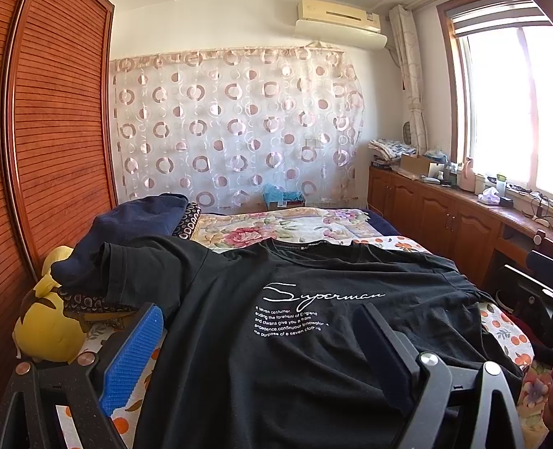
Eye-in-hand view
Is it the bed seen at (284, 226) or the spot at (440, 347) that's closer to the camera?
Closer: the spot at (440, 347)
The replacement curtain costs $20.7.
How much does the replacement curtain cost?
The replacement curtain costs $20.7.
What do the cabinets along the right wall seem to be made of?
Brown wood
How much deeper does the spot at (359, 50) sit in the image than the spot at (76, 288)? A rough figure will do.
It's 1.7 metres farther away.
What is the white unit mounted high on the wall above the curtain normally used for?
Cooling or heating the room
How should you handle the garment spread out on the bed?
Grip it gently and avoid snagging it
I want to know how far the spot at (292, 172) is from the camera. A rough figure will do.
Around 2.2 metres.
